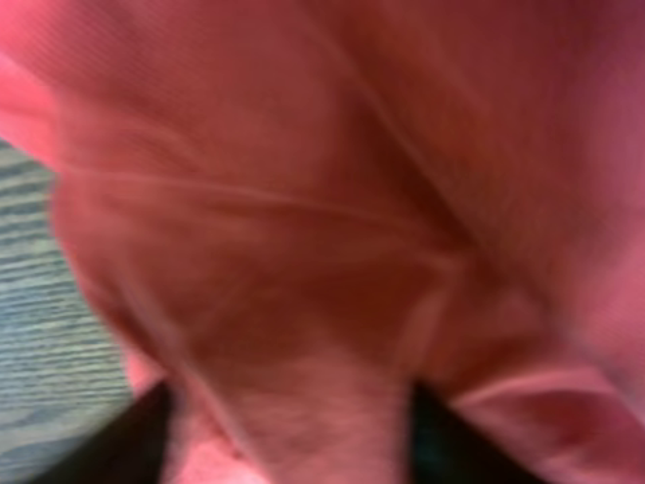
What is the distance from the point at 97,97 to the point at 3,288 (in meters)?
0.059

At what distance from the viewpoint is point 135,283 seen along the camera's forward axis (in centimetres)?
9.1

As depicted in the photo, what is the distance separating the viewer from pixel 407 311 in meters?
0.092

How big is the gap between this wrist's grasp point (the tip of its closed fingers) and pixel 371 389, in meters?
0.021

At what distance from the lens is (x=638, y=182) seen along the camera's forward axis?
0.080m

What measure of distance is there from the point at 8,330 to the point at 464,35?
0.404 ft

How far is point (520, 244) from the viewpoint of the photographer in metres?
0.085

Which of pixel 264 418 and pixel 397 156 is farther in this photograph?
pixel 264 418

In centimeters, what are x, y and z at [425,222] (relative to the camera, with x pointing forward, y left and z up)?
(8.3, -1.9, 0.4)

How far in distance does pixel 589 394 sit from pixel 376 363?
0.046 m

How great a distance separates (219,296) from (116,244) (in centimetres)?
2.4

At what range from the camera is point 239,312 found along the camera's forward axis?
9.5 cm

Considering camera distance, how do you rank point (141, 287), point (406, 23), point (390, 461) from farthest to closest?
point (390, 461) → point (141, 287) → point (406, 23)

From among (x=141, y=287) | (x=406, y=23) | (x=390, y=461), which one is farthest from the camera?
(x=390, y=461)

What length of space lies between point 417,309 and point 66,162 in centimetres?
7.5

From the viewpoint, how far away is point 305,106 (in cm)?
7.3

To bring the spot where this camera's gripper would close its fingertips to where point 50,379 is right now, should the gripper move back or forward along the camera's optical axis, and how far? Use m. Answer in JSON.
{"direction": "forward", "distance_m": 0.021}

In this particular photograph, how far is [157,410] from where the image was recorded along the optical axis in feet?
0.289

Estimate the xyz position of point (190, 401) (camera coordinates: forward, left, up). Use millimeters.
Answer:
(108, 34, -40)

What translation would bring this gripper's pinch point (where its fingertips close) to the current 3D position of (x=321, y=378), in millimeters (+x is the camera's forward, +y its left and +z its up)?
(8, -8, 3)

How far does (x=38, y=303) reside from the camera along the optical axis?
0.100m

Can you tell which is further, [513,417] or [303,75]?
[513,417]

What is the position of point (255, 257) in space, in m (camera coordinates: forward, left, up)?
(0.088, 0.014, -0.003)

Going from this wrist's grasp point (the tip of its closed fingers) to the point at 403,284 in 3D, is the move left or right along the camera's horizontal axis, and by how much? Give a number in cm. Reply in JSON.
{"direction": "right", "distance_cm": 2.4}

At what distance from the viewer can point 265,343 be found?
0.323 ft

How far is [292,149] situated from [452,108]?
0.028 metres

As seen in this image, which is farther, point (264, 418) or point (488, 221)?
point (264, 418)
